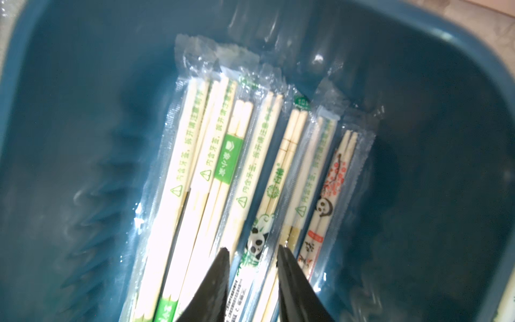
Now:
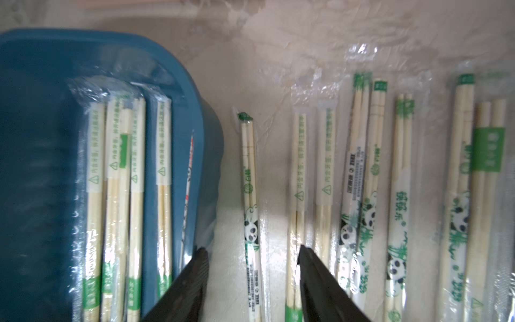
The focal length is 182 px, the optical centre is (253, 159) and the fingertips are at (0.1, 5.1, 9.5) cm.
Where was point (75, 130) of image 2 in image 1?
[154, 110]
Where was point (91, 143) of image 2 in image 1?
[182, 138]
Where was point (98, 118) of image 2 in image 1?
[200, 104]
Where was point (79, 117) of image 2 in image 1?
[165, 94]
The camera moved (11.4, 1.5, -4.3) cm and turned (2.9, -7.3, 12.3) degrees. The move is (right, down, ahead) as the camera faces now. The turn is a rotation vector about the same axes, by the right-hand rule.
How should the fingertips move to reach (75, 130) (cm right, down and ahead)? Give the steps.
In image 1: (154, 110)
Lens distortion: small
With the camera's turn undone = (154, 110) rotated by (-2.9, 7.3, -12.3) degrees = (176, 141)
Disparity in x = 176 - 75 = 101 px
Pixels from centre = 176 - 253 = -77 px
Depth = (focal length * move right - pixels from centre * move ahead) / disparity = (182 * 11.4 - (-77) * (-4.3)) / 101 = (2074.8 - 331.1) / 101 = 1743.7 / 101 = 17.3 cm
Right of the camera ≈ -17.1 cm
Down from the camera ≈ -2.6 cm
From the fingertips = (right, down, depth) - fingertips = (-17.1, -2.6, 17.3) - (0.1, 5.1, 9.5) = (-17.2, -7.7, 7.8) cm
Between the fingers? no
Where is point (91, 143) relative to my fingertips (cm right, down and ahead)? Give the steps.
In image 1: (182, 138)
Lens distortion: small
With the camera's turn undone = (182, 138) rotated by (-2.9, 7.3, -12.3) degrees = (206, 160)
Disparity in x = 206 - 91 = 115 px
Pixels from centre = 206 - 253 = -47 px
Depth = (focal length * move right - pixels from centre * move ahead) / disparity = (182 * 11.4 - (-47) * (-4.3)) / 115 = (2074.8 - 202.1) / 115 = 1872.7 / 115 = 16.3 cm
Right of the camera ≈ -14.7 cm
Down from the camera ≈ -1.4 cm
From the fingertips = (right, down, depth) - fingertips = (-14.7, -1.4, 16.3) - (0.1, 5.1, 9.5) = (-14.8, -6.5, 6.8) cm
Between the fingers? no
